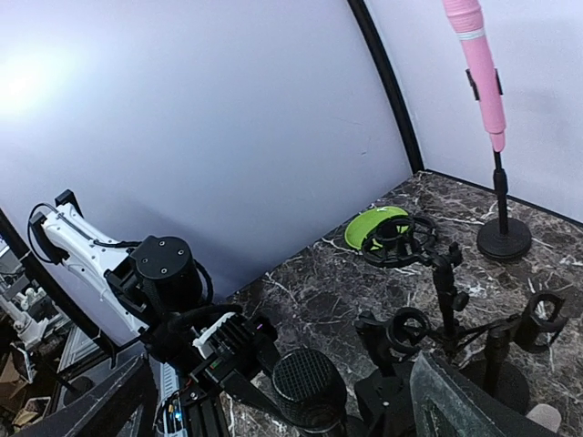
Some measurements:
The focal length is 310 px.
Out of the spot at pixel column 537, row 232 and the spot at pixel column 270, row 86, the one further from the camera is the spot at pixel column 270, row 86.
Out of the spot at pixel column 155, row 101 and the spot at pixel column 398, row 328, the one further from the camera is the spot at pixel column 155, row 101.
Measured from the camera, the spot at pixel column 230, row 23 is 59.0 centimeters away.
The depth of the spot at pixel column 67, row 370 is 73.5 centimeters.
